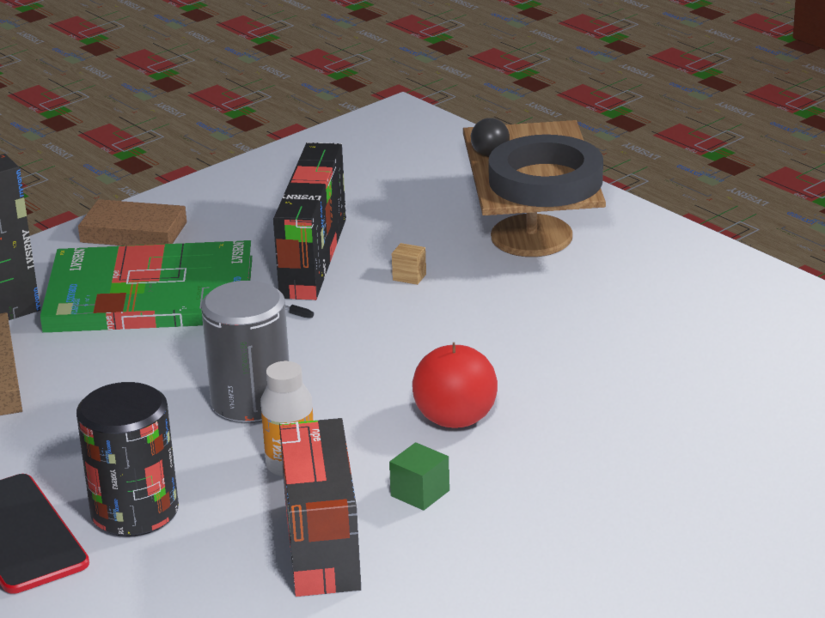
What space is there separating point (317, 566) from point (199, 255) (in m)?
0.551

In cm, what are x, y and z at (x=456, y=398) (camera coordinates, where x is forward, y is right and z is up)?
(176.5, 3.8, -7.8)

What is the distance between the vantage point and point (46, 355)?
6.355 feet

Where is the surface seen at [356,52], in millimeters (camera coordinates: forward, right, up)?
(4906, -136, 620)

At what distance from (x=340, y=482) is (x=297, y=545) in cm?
6.0

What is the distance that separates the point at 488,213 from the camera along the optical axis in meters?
1.982

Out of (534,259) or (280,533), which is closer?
(280,533)

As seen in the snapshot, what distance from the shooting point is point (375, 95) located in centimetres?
468.6

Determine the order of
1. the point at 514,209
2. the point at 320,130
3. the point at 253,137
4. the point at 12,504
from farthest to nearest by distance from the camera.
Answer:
the point at 253,137, the point at 320,130, the point at 514,209, the point at 12,504

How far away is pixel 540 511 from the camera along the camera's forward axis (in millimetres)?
1695

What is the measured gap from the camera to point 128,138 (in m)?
4.531

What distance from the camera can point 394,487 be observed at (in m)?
1.712

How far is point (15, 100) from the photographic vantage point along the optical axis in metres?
4.728

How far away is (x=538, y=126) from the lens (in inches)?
84.09

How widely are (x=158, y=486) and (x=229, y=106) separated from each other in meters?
3.062

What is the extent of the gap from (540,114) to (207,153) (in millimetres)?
751

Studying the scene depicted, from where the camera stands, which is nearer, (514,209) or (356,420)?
(356,420)
